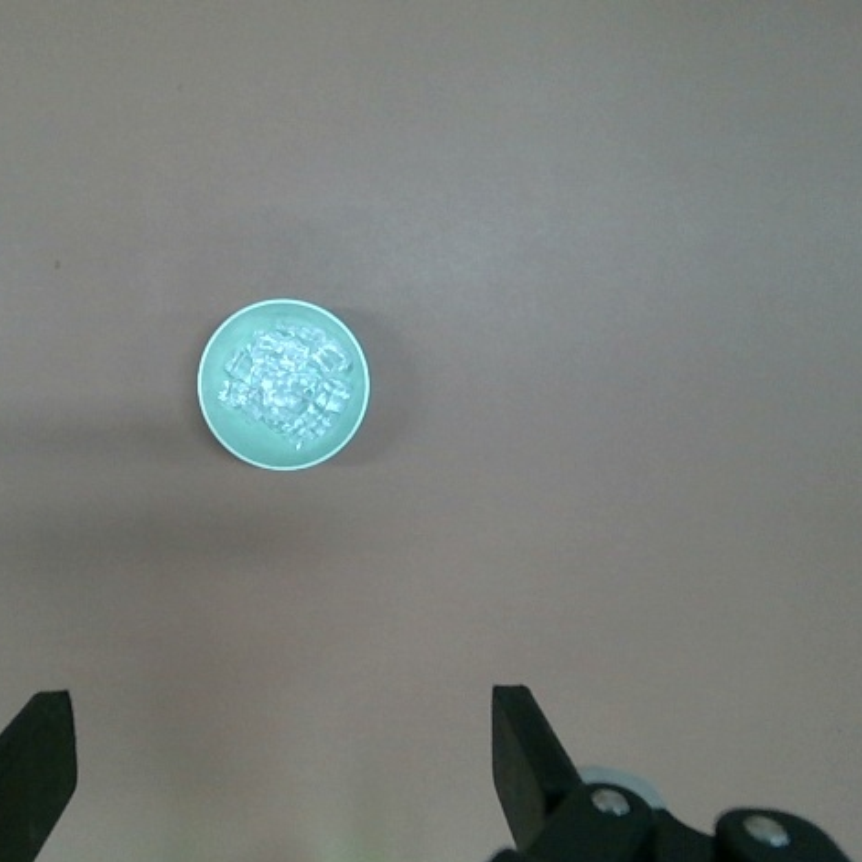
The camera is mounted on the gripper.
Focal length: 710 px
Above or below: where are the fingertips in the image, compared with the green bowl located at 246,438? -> Below
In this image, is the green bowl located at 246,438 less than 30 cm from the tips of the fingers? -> No
